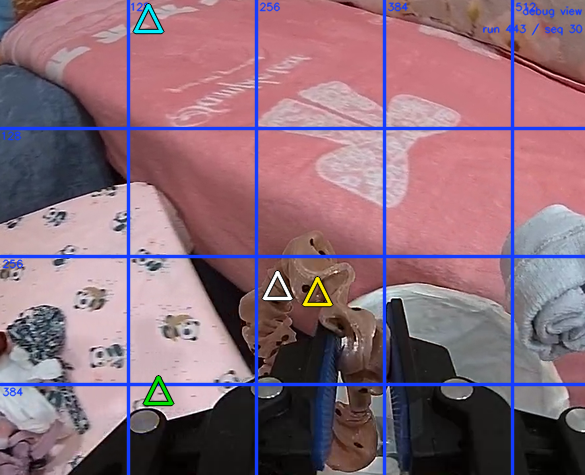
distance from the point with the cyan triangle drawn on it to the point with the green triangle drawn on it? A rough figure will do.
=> Just about 753 millimeters.
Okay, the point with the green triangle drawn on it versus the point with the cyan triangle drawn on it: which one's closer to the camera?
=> The point with the green triangle drawn on it is nearer the lens.
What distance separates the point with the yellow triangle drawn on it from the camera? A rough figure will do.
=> I'd say 109 millimeters.
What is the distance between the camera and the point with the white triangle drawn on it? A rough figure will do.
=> Its depth is about 134 millimeters.
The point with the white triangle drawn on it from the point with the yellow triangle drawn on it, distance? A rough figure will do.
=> Looks like 28 millimeters.
